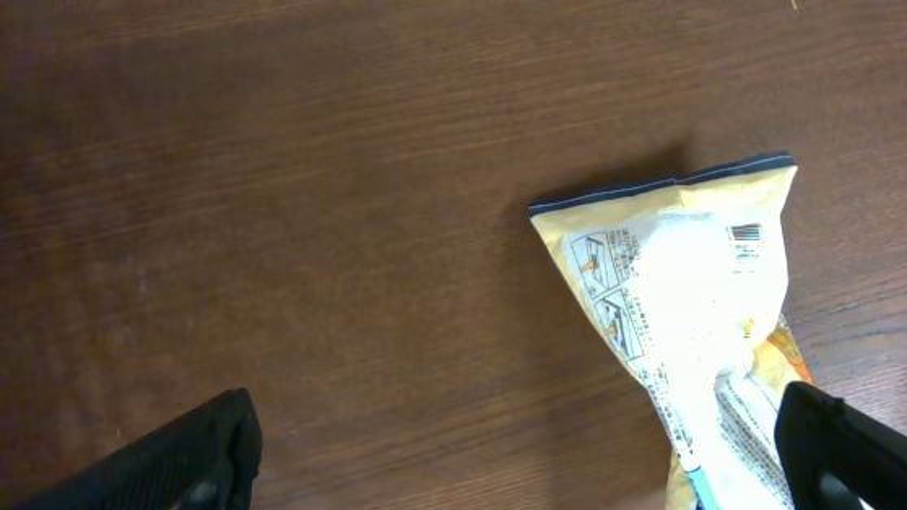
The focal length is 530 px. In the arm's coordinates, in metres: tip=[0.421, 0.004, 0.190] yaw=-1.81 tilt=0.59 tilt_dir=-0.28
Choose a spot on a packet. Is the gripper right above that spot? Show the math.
Packet: at (667, 246)
Where the gripper would land: (509, 335)
Gap right in the picture ≈ 0.073 m
Gap up in the picture ≈ 0.046 m
Picture right, in the arm's axes = (cos(yaw), sin(yaw)) = (cos(-1.81), sin(-1.81)) = (-0.237, -0.972)
Picture up, in the arm's axes = (-sin(yaw), cos(yaw)) = (0.972, -0.237)
Move = gap right × picture right + gap up × picture up = 0.073 × (-0.237, -0.972) + 0.046 × (0.972, -0.237) = (0.027, -0.082) m
Goal = tip + move = (0.421, 0.004) + (0.027, -0.082) = (0.448, -0.078) m
Length of the move = √(0.027² + (-0.082)²) = 0.086 m
Lined up (within 0.02 m)? 0.086 ≥ 0.02, so no
